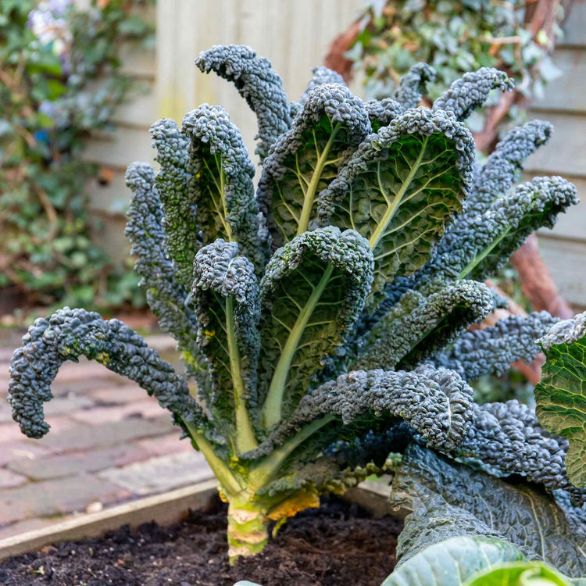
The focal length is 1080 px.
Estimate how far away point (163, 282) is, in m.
1.26
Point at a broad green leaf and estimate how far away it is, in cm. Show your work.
Pixel: (229, 334)
Edges: (219, 239), (240, 450)
Size in the image = sqrt((240 - 219)**2 + (450 - 239)**2) = 212 px
Real size ~ 22.7 cm
Distance = focal length * real size / size in the image = 1080 * 22.7 / 212 = 115.6 cm
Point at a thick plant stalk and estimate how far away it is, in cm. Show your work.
Pixel: (246, 528)
Edges: (244, 556), (247, 493)
Size in the image = sqrt((247 - 244)**2 + (556 - 493)**2) = 63 px
Real size ~ 7.5 cm
Distance = focal length * real size / size in the image = 1080 * 7.5 / 63 = 128.6 cm
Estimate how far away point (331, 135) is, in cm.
113.6
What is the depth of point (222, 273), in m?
1.07
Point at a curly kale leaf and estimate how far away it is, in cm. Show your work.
Pixel: (375, 404)
Edges: (245, 455), (470, 396)
Size in the image = sqrt((470 - 245)**2 + (455 - 396)**2) = 233 px
Real size ~ 23.7 cm
Distance = focal length * real size / size in the image = 1080 * 23.7 / 233 = 109.9 cm
